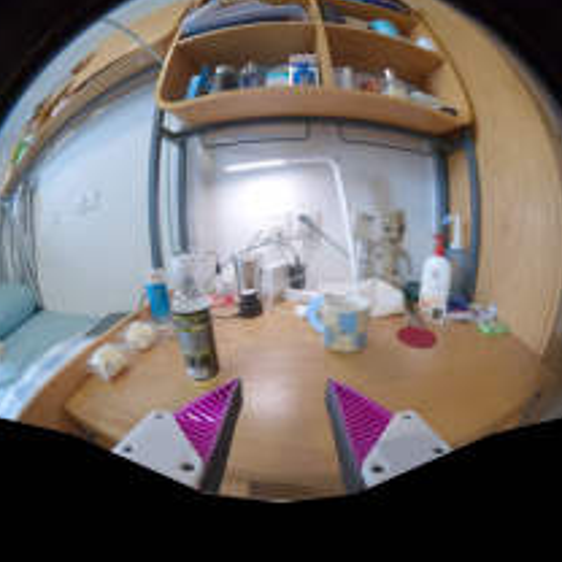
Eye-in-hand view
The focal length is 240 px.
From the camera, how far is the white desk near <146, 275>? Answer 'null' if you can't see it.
null

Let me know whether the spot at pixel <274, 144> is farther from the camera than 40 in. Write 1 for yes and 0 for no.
0

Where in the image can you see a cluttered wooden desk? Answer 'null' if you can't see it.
<276, 393>

